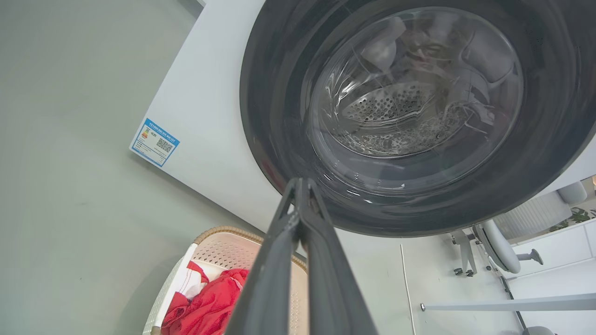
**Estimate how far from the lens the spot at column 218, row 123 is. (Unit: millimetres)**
About 377 mm

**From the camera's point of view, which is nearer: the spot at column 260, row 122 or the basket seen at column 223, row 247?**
The spot at column 260, row 122

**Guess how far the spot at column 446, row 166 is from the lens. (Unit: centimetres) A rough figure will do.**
About 39 cm

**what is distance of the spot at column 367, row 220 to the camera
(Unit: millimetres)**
About 454 mm

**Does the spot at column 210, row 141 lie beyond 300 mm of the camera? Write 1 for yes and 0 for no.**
1

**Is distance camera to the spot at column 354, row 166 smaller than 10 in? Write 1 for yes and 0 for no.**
0

